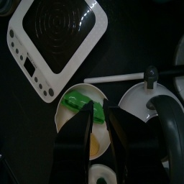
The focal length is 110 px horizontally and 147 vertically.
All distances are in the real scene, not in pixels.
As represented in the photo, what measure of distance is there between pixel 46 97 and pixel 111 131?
190mm

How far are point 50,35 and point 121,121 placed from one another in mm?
219

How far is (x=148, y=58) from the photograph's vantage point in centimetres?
22.9

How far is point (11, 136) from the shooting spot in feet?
0.991

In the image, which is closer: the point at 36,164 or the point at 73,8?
the point at 73,8

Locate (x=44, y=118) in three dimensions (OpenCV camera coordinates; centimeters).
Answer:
(-11.9, 5.0, 28.0)

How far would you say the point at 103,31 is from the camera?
0.224 m

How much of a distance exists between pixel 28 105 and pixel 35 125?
4.2 cm

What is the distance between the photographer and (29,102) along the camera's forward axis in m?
0.284

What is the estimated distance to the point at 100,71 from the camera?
0.246 meters

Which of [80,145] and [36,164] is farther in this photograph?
[36,164]

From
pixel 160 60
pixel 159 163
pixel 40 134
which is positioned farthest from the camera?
pixel 40 134

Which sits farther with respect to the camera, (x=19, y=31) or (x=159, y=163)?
(x=19, y=31)

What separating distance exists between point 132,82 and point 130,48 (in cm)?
5.3

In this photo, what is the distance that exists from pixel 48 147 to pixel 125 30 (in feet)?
0.900

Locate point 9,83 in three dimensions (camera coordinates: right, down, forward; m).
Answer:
(-0.213, -0.018, 0.289)

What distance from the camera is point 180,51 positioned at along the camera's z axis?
0.698 ft

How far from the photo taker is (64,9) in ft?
0.765

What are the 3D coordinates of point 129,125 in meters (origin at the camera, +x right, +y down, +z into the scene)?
(0.028, 0.019, 0.084)

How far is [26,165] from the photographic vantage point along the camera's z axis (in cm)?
29.9

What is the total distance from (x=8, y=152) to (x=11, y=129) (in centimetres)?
5.1

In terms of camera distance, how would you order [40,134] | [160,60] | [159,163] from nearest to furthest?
1. [159,163]
2. [160,60]
3. [40,134]

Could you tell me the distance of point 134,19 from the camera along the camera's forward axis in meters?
0.229
